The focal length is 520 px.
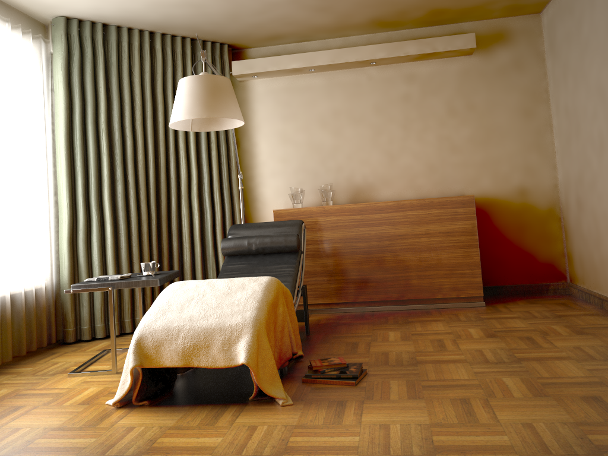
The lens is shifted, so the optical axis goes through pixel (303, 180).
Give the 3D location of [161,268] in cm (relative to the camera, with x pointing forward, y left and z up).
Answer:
(439, 120, -73)

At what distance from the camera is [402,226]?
14.2ft

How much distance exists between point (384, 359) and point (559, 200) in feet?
8.40

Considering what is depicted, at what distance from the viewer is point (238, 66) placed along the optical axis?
191 inches

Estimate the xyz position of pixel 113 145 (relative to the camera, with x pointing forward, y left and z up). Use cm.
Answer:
(418, 152, 28)

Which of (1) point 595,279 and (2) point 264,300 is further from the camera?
(1) point 595,279

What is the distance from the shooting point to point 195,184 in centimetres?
457

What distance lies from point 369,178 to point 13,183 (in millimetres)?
2864

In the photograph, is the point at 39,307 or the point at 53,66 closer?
the point at 39,307

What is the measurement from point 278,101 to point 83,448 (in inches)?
139

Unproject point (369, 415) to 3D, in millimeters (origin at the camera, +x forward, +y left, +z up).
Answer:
(2118, -265, -950)

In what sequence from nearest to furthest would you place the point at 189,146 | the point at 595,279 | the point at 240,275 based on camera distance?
the point at 240,275 → the point at 595,279 → the point at 189,146

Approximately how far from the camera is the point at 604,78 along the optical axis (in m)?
3.50

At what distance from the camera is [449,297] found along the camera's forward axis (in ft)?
14.0

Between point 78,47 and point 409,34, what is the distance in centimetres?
286

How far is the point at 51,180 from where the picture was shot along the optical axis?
393cm

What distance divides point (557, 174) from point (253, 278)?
122 inches

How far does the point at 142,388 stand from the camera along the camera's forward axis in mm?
2486

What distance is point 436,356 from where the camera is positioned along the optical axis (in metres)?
2.89

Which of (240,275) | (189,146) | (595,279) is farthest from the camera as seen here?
(189,146)

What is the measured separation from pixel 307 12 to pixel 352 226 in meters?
1.80

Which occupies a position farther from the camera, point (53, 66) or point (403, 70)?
point (403, 70)

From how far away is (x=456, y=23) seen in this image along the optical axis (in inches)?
188
